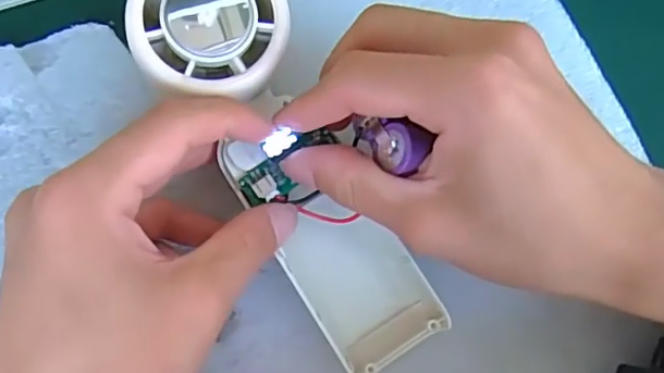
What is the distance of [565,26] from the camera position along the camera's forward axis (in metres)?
0.285

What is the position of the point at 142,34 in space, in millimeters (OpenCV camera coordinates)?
(-64, -51, 203)

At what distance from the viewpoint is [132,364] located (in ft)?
0.544

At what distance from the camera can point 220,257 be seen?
0.638 ft

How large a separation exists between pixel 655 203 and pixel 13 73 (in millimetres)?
241

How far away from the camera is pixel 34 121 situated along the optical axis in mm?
246

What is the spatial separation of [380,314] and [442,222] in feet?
0.201

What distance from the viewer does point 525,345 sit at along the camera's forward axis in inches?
9.75

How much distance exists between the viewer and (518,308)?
0.250m

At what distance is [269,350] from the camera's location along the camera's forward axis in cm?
23.6

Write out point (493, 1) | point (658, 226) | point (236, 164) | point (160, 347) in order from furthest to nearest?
1. point (493, 1)
2. point (236, 164)
3. point (658, 226)
4. point (160, 347)

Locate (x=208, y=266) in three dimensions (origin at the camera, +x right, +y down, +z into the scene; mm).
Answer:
(-38, 25, 189)

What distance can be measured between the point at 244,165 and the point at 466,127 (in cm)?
8.8

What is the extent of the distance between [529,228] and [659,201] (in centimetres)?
4.5

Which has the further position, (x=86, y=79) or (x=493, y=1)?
(x=493, y=1)

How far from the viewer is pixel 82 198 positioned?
0.547ft

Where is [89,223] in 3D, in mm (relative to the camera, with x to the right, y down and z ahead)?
(-67, 10, 167)

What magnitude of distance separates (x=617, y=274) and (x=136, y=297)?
14.1 centimetres

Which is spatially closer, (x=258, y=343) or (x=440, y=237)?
(x=440, y=237)

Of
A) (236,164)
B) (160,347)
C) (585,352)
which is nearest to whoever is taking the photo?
(160,347)

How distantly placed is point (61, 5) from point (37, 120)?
0.063 meters

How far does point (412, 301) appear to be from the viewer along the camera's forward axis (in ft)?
0.781

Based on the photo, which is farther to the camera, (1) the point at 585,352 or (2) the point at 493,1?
(2) the point at 493,1
